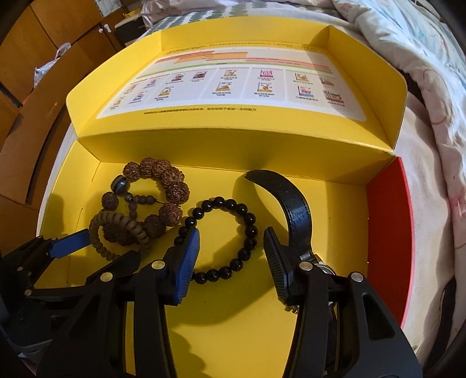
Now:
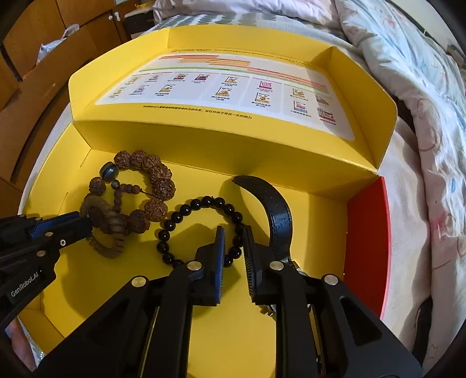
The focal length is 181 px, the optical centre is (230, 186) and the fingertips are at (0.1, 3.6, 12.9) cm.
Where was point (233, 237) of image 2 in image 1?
[245, 239]
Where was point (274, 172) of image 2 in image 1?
[287, 163]
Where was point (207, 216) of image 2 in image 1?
[219, 218]
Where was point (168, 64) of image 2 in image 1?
[165, 67]
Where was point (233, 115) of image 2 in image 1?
[236, 110]
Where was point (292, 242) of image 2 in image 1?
[312, 234]
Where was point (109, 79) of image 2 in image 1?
[107, 91]
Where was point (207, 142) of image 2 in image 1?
[214, 141]
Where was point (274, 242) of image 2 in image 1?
[293, 238]
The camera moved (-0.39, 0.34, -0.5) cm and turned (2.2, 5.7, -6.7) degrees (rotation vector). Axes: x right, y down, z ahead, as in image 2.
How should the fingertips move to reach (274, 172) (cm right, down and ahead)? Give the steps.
Match in image 1: (287, 163)
Lens distortion: small
With the camera's turn undone = (287, 163) rotated by (-2.2, -5.7, 6.7) degrees = (269, 176)
Shift in x = 269 - 274 = -5 px, too small to triangulate
Depth ≈ 14.6 cm
Right of the camera ≈ 3.7 cm
Down from the camera ≈ -1.2 cm
Offset = (right, down, depth) - fingertips = (3.7, -1.2, 14.6) - (0.1, 3.6, 12.9) = (3.6, -4.8, 1.7) cm
Would the fingertips close on that exact spot? no
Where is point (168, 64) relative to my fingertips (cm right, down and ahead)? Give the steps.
Match in image 1: (165, 67)
Lens distortion: too large to triangulate
Depth ≈ 20.7 cm
Right of the camera ≈ -8.9 cm
Down from the camera ≈ -17.7 cm
Offset = (right, down, depth) - fingertips = (-8.9, -17.7, 20.7) - (0.1, 3.6, 12.9) = (-9.0, -21.3, 7.8) cm
Would the fingertips close on that exact spot? no
